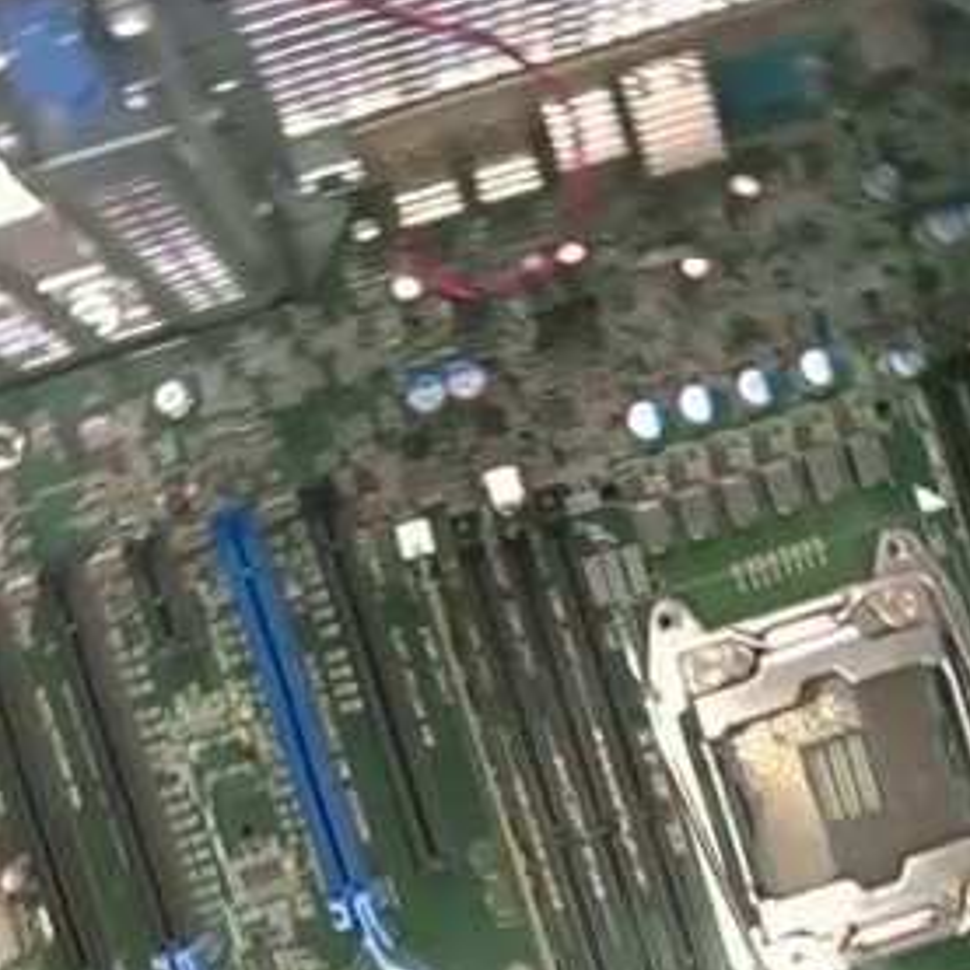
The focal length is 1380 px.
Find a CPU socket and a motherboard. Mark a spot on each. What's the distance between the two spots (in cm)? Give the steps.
CPU socket: pixel (859, 793), depth: about 31.8 cm
Motherboard: pixel (386, 723), depth: about 30.8 cm
Offset in the image plane: about 10.9 cm
Depth offset = 31.8 - 30.8 = 1.0 cm
Straight-line distance = sqrt(offset in the image plane^2 + depth offset^2) = sqrt(10.9^2 + 1.0^2) = 10.9 cm
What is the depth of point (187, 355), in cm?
31.4
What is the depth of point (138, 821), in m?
0.307
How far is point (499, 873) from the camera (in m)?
0.317
